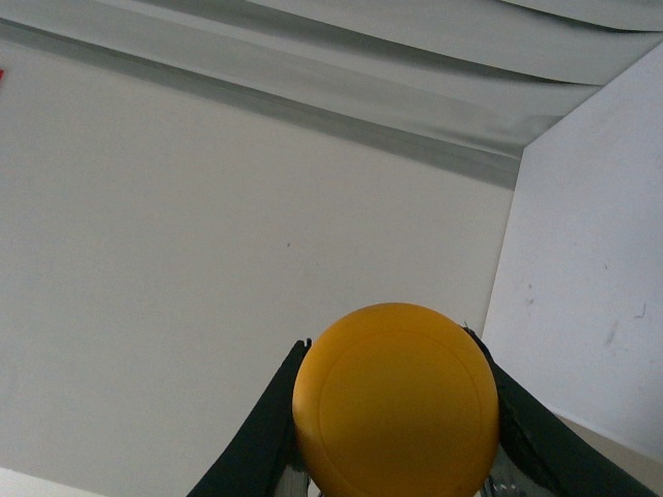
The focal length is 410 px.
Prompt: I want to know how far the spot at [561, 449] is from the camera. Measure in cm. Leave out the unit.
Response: 6.4

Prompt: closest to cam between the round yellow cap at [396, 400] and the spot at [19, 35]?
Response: round yellow cap at [396, 400]

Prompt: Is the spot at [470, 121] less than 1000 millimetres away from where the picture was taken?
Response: Yes

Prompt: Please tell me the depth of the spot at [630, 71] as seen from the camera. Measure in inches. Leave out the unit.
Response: 22.2

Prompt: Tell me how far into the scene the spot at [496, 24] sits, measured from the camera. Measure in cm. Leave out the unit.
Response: 50.6

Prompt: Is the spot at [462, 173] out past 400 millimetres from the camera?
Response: Yes

